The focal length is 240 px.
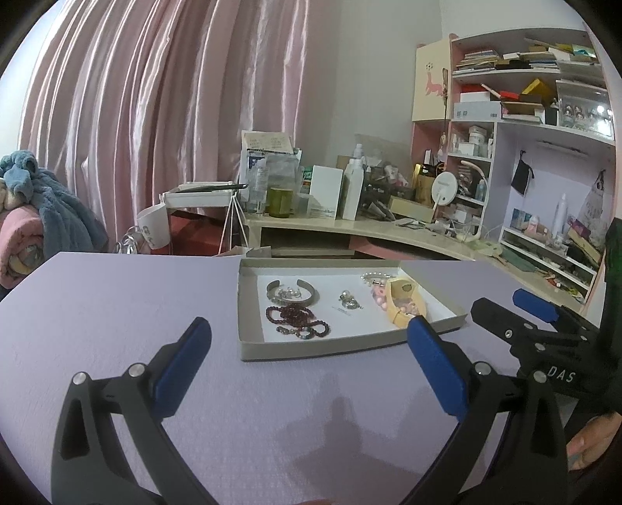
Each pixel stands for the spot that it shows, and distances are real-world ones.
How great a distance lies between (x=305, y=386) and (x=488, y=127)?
1232 millimetres

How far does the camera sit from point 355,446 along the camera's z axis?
5.32 inches

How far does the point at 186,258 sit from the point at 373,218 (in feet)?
2.600

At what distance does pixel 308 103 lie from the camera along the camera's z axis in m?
0.922

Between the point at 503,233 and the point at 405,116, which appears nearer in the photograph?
the point at 503,233

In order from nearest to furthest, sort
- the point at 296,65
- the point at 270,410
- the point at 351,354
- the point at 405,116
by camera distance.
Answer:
the point at 270,410 < the point at 351,354 < the point at 296,65 < the point at 405,116

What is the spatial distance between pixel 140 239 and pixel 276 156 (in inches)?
23.63

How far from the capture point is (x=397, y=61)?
3.253 ft

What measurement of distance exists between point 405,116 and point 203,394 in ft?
4.872

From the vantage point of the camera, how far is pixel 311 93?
95.4 cm

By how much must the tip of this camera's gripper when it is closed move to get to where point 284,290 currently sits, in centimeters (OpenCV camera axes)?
(-3.7, 1.9, 21.2)

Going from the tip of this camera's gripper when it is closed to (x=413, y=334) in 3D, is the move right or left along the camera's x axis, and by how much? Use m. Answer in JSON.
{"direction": "right", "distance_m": 0.049}

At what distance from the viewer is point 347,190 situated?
2.859 ft

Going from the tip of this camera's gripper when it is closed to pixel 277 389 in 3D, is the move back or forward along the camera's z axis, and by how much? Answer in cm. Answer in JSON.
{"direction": "forward", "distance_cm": 5.3}

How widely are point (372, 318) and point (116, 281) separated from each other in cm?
38.8

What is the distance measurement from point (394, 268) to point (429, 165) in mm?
947

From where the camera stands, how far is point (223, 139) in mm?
913

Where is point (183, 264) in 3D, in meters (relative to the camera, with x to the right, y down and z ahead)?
(-0.221, 0.019, 0.375)

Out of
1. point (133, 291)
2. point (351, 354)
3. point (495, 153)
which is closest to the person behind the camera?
point (351, 354)

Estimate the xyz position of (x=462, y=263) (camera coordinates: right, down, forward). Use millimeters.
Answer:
(420, 27, 563)

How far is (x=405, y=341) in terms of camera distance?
0.261 meters

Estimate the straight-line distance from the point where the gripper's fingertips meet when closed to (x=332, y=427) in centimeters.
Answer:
10.6

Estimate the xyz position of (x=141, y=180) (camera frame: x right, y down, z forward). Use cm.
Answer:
(-70.9, -31.0, 78.8)

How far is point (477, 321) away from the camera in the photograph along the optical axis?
13.0cm

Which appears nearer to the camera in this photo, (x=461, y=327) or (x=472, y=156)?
(x=461, y=327)

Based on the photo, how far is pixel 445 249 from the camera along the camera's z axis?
73.7cm
